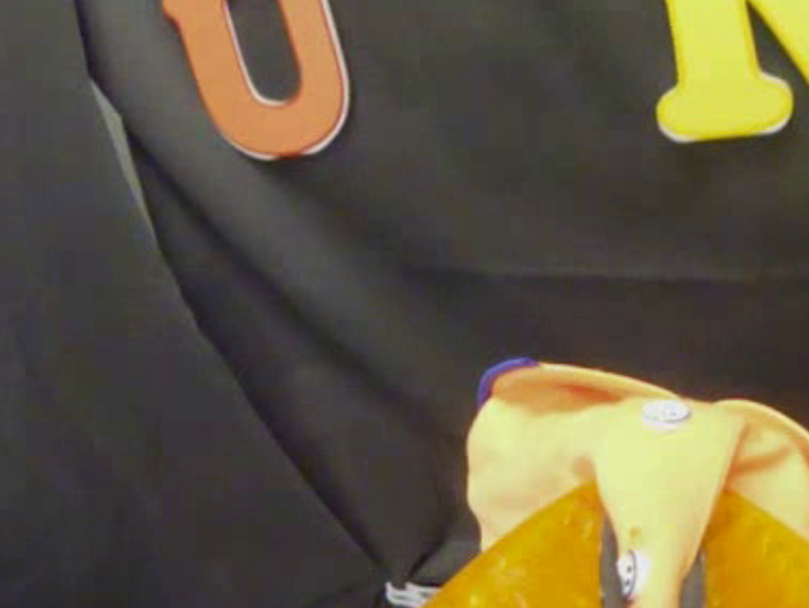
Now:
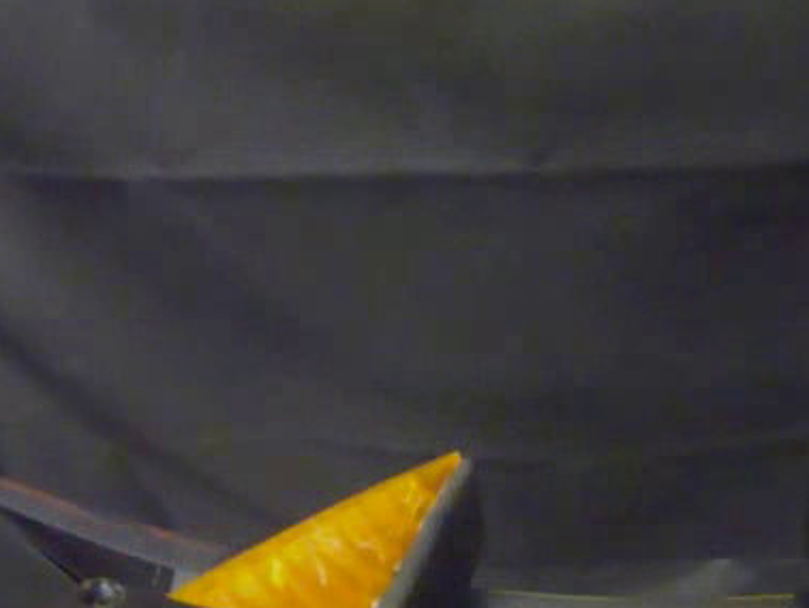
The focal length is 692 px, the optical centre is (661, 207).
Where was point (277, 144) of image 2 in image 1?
[600, 260]
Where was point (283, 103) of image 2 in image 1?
[604, 237]
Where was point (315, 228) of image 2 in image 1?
[625, 309]
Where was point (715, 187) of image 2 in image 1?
out of view
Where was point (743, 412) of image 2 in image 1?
out of view
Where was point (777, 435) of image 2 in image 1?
out of view
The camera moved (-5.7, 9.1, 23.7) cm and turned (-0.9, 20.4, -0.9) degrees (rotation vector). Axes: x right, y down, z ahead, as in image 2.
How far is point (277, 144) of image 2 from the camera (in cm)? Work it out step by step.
Same point in image 1: (600, 260)
Lens distortion: too large to triangulate
Depth ~ 37.6 cm
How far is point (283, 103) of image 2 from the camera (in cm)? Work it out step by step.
Same point in image 1: (604, 237)
Lens distortion: too large to triangulate
Depth ~ 36.4 cm
